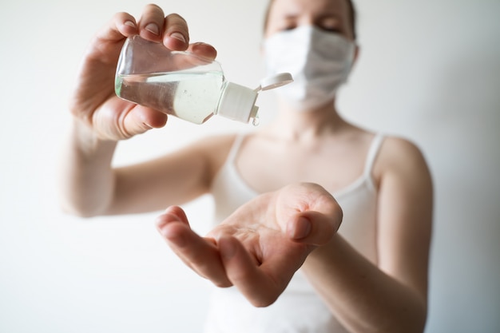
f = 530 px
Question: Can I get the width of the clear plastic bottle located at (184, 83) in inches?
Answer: 2.0 inches

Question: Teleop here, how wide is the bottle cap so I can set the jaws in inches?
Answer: 1.1 inches

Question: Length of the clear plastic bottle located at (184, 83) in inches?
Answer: 4.7 inches

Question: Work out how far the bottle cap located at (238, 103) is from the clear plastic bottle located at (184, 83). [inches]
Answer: 2.2 inches

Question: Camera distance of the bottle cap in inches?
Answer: 16.0 inches

